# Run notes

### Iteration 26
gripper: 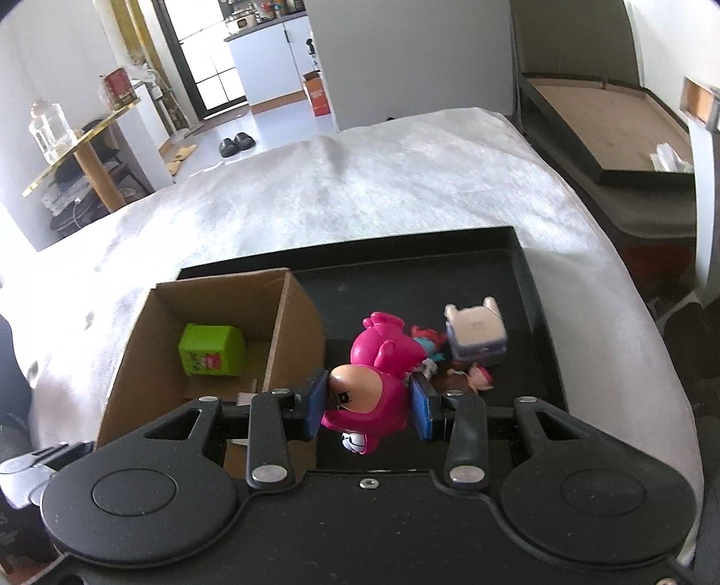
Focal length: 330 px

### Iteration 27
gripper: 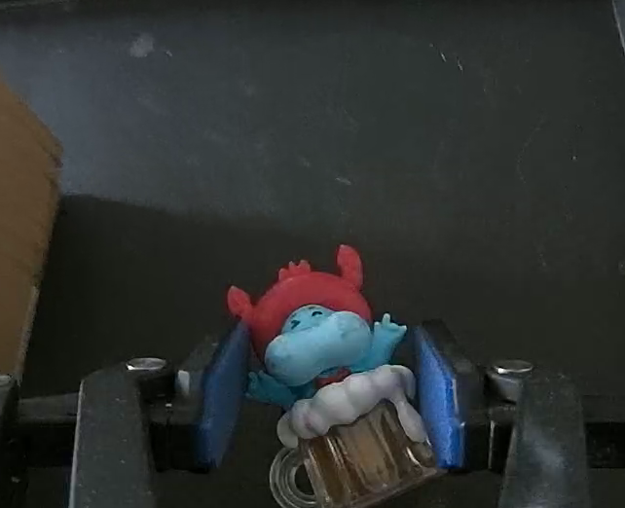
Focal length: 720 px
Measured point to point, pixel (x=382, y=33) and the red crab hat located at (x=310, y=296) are 152 millimetres apart.
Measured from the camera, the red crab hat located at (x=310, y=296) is 142 millimetres away.
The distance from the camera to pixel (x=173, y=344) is 219 millimetres.
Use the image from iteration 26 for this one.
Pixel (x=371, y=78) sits 1333 millimetres from the camera.
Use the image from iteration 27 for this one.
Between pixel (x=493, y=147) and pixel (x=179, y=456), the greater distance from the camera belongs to pixel (x=493, y=147).
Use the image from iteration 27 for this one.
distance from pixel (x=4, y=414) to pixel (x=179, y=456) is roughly 25 millimetres
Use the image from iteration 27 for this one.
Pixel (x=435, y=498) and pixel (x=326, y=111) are 139 millimetres apart.
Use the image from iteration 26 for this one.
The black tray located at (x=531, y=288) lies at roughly 286 millimetres from the camera.
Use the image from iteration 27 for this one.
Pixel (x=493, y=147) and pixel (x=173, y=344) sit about 122 millimetres from each other.
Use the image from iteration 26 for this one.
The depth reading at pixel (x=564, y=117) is 467 millimetres.
